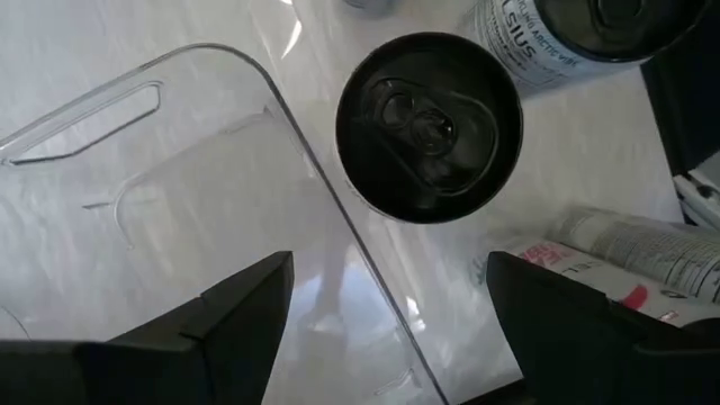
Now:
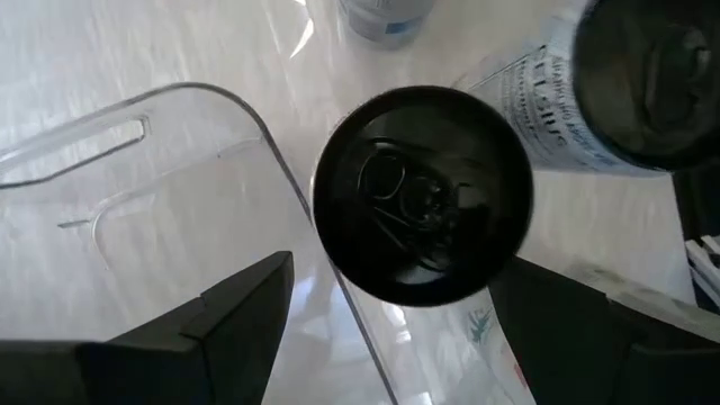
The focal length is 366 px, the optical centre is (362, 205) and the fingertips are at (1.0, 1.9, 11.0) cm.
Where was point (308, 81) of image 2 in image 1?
[306, 54]
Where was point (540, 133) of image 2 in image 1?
[512, 50]
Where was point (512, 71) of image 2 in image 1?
[484, 1]
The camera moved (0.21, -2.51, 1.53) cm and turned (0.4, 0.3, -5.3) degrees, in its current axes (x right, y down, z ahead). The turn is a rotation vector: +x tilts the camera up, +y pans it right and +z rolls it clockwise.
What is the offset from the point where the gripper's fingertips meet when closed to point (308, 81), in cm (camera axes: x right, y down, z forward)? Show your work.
Match in image 1: (306, 54)
Lens distortion: small
Corrected for the turn = (306, 54) rotated by (-0.4, -0.3, 5.3) degrees = (318, 52)
Shift in y = 52 - 81 = -29 px
Pixels from centre = 52 - 205 = -153 px
Depth = (focal length × move down - pixels from centre × move ahead) / shift = (366 × (-2.51) - (-153) × 1.53) / (-29) = (-918.66 - (-234.09)) / (-29) = -684.57 / (-29) = 23.6 cm
Right of the camera = (x - centre x) × depth / focal length = (308 - 362) × 23.6 / 366 = -3.5 cm
Down from the camera = (y - centre y) × depth / focal length = (81 - 205) × 23.6 / 366 = -8.0 cm
Offset = (right, down, depth) - fingertips = (-3.5, -8.0, 23.6) - (1.0, 1.9, 11.0) = (-4.5, -9.9, 12.6) cm
If I closed now, would that point be between the fingertips? no
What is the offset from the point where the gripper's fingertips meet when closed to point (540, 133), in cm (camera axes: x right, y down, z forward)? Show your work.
Match in image 1: (512, 50)
Lens distortion: small
Corrected for the turn = (512, 50) rotated by (-0.4, -0.3, 5.3) degrees = (523, 68)
Shift in y = 68 - 133 = -65 px
Pixels from centre = 68 - 205 = -137 px
Depth = (focal length × move down - pixels from centre × move ahead) / shift = (366 × (-2.51) - (-137) × 1.53) / (-65) = (-918.66 - (-209.61)) / (-65) = -709.05 / (-65) = 10.9 cm
Right of the camera = (x - centre x) × depth / focal length = (540 - 362) × 10.9 / 366 = 5.3 cm
Down from the camera = (y - centre y) × depth / focal length = (133 - 205) × 10.9 / 366 = -2.1 cm
Offset = (right, down, depth) - fingertips = (5.3, -2.1, 10.9) - (1.0, 1.9, 11.0) = (4.3, -4.0, -0.1) cm
If I closed now, would that point be between the fingertips? no
